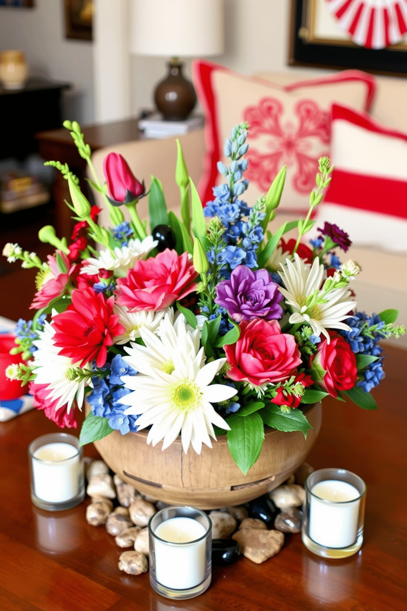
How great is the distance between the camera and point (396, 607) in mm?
791

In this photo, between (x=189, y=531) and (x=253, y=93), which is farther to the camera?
(x=253, y=93)

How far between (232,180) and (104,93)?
2807mm

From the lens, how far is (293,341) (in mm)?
728

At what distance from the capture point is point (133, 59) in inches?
131

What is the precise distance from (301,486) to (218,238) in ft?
1.36

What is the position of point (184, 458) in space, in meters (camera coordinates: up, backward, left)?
(-0.17, -0.79, 0.02)

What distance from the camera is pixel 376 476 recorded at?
3.36ft

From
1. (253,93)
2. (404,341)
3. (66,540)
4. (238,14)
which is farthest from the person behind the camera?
(238,14)

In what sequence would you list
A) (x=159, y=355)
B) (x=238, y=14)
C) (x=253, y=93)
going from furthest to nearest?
1. (x=238, y=14)
2. (x=253, y=93)
3. (x=159, y=355)

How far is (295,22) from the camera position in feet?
8.95

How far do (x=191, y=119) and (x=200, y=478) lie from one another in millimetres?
2323

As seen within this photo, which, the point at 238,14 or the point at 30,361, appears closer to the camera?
the point at 30,361

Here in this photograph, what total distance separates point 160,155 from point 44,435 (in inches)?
56.5

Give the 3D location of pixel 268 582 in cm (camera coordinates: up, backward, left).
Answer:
(-33, -83, -8)

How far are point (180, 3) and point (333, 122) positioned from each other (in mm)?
850

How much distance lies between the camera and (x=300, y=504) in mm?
938

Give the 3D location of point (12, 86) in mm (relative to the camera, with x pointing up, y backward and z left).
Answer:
(1207, -3848, 1051)

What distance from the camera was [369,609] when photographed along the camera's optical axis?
0.79m

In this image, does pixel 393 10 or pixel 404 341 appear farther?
pixel 393 10

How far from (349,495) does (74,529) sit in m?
0.36

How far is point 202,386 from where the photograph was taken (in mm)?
722

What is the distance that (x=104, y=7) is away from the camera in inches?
126
